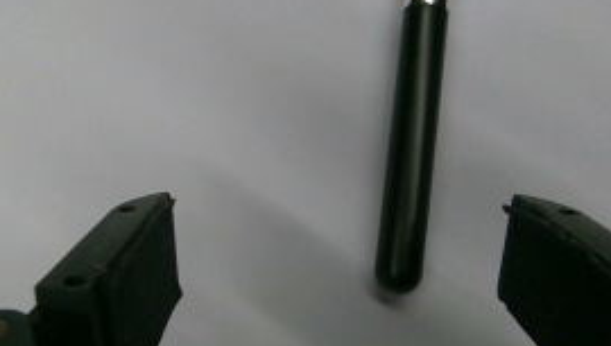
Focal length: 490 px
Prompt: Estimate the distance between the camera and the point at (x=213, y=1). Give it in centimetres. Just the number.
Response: 14.5

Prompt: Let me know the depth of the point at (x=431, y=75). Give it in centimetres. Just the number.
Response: 12.9

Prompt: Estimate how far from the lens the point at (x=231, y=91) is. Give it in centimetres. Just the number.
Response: 14.0

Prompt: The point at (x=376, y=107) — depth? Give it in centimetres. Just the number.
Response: 13.9

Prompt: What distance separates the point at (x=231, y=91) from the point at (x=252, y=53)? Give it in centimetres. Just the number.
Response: 1.3

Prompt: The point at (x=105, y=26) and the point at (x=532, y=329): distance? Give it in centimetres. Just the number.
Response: 13.4

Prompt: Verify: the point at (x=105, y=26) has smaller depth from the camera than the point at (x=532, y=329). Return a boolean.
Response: false

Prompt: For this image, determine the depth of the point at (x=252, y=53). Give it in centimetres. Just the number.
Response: 14.2

